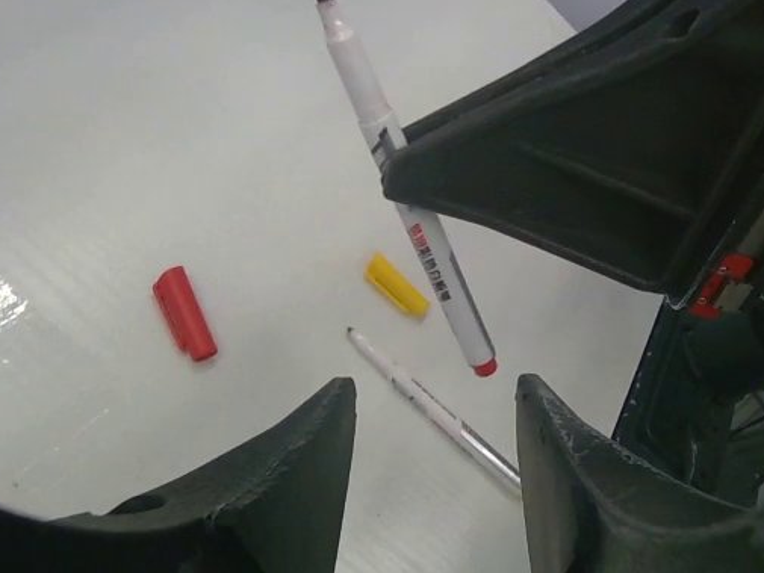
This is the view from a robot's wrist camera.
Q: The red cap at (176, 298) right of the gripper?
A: No.
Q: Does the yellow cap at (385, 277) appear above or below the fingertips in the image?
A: Above.
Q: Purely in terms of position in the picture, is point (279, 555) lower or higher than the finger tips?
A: Lower.
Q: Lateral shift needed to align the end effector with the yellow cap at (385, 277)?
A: Left 3.5 centimetres.
